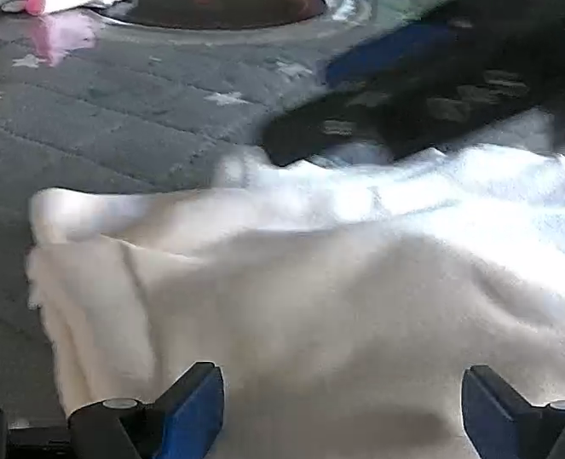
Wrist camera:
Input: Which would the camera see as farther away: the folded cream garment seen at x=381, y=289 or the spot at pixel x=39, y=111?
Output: Looks like the spot at pixel x=39, y=111.
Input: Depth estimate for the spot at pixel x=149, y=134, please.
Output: About 330 mm.
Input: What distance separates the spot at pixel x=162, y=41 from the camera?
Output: Depth: 455 mm.
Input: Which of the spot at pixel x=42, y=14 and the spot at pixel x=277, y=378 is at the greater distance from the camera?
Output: The farther one is the spot at pixel x=42, y=14.
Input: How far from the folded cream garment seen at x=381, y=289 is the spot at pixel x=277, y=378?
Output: About 52 mm.
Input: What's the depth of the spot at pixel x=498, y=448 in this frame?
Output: The spot at pixel x=498, y=448 sits about 107 mm away.
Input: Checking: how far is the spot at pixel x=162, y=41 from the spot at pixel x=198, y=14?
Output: ~83 mm
